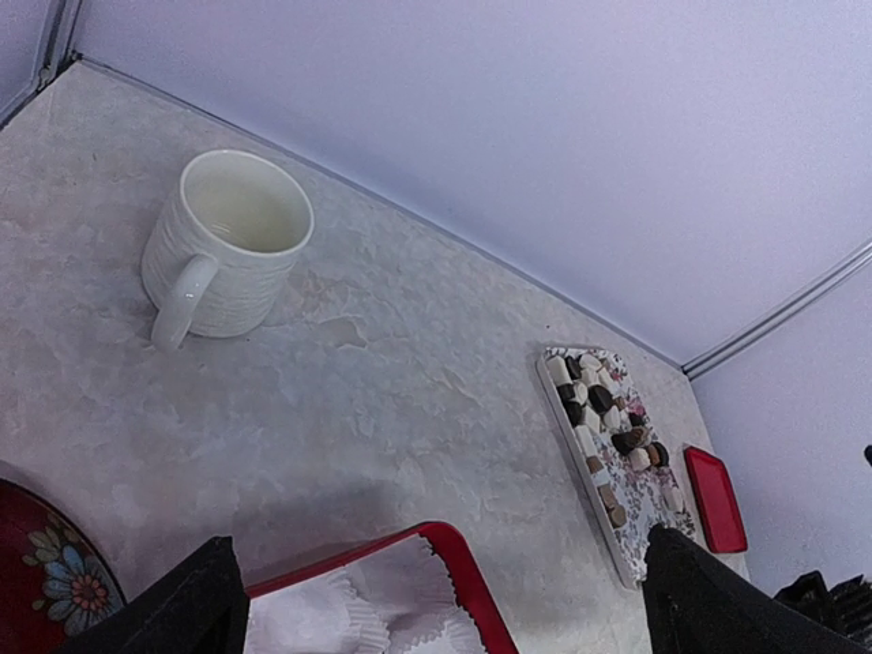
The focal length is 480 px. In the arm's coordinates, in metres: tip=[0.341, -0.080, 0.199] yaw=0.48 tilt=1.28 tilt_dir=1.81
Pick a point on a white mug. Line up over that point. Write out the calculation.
White mug: pixel (235, 225)
Going straight down, the gripper lands at: (218, 617)
Offset right in the image: about -0.063 m, ignoring height (the point only appears right of the landing spot because of the viewpoint)
Offset up in the image: about 0.243 m
Image right, in the arm's axes = (cos(yaw), sin(yaw)) = (cos(0.48), sin(0.48)) = (0.887, 0.462)
Image up, in the arm's axes = (-sin(yaw), cos(yaw)) = (-0.462, 0.887)
Move = offset right * image right + offset up * image up = -0.063 * (0.887, 0.462) + 0.243 * (-0.462, 0.887) = (-0.168, 0.186) m
Goal = tip + move = (0.341, -0.080) + (-0.168, 0.186) = (0.173, 0.106) m
Length of the move = sqrt((-0.168)^2 + 0.186^2) = 0.251 m
Already lined up (within 0.02 m)? 0.251 >= 0.02, so no
